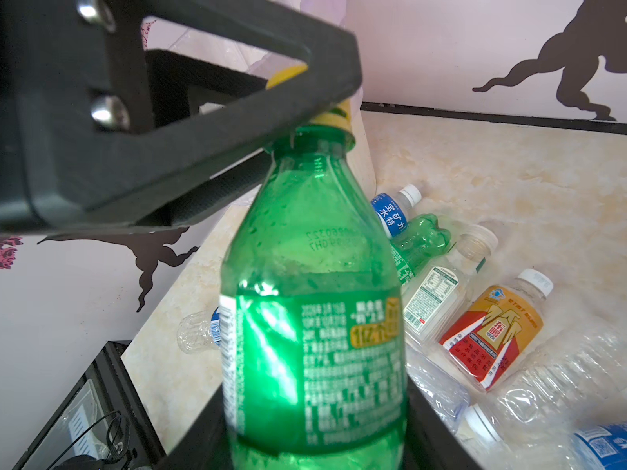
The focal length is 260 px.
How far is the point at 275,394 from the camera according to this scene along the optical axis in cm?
6.1

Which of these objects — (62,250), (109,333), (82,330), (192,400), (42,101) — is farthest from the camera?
(109,333)

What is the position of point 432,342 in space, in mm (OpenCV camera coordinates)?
(133, 112, 298)

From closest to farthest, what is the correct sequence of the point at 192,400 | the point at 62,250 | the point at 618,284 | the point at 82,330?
the point at 618,284, the point at 192,400, the point at 62,250, the point at 82,330

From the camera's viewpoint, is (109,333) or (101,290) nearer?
(101,290)

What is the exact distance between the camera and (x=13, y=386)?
1.678 ft

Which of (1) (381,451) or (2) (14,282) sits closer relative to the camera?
(1) (381,451)

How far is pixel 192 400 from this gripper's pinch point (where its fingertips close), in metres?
0.454

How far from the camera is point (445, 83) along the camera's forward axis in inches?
18.96

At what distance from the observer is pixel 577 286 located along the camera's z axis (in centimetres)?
30.1

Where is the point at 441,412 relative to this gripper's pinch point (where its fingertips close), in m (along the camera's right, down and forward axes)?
(0.129, 0.120, 0.174)

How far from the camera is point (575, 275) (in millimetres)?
306

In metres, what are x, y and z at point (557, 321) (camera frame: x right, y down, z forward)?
(0.274, 0.090, 0.296)

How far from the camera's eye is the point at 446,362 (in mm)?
324

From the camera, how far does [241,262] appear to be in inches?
2.80

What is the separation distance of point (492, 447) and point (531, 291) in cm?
15.0

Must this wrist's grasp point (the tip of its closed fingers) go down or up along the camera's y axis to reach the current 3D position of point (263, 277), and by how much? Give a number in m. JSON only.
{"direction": "up", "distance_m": 0.037}

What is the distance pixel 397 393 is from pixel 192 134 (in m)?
0.077

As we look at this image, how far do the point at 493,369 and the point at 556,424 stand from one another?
0.191ft

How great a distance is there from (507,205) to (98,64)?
454 mm

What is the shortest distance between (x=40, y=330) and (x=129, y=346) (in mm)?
150

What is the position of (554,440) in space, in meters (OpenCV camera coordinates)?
(0.234, 0.186, 0.261)

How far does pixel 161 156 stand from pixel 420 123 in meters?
0.546

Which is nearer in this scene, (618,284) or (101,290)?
(618,284)

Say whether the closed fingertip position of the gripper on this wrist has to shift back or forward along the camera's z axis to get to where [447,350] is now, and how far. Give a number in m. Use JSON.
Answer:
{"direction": "forward", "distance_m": 0.186}

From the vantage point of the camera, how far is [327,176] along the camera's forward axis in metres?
0.079

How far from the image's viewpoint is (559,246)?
0.325 metres
